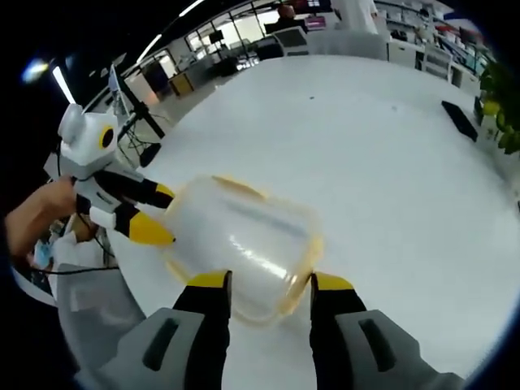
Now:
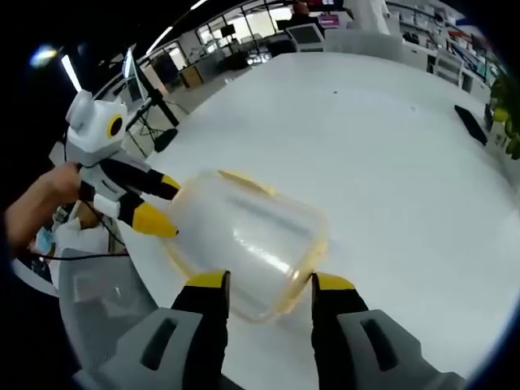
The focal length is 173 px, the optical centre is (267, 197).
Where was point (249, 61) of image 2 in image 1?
[238, 66]
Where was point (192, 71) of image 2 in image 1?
[181, 79]
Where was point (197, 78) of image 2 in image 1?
[187, 86]
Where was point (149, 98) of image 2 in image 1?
[134, 113]
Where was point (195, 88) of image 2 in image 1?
[185, 96]
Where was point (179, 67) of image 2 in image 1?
[170, 75]
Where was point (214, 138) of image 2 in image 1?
[192, 153]
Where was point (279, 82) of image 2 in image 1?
[258, 90]
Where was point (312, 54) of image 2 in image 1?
[298, 58]
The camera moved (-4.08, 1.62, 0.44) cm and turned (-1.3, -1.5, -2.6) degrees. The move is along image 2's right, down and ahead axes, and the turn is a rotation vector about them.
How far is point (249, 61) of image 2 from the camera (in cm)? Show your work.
In image 1: (238, 66)
Lens distortion: too large to triangulate
Depth ~ 369.1 cm
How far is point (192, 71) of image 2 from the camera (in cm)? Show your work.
In image 1: (181, 79)
Lens distortion: too large to triangulate
Depth ~ 352.4 cm
